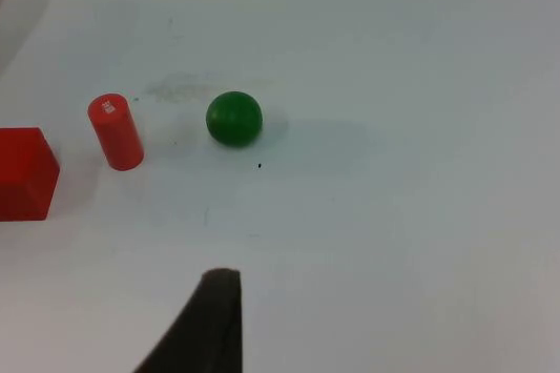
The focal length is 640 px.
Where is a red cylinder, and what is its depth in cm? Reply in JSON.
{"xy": [108, 110], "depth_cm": 46.6}
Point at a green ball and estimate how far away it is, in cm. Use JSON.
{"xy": [234, 112], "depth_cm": 49.4}
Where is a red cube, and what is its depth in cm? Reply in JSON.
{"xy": [8, 172], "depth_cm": 44.5}
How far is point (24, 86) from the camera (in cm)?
57.3
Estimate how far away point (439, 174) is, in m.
0.489
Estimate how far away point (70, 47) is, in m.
0.606
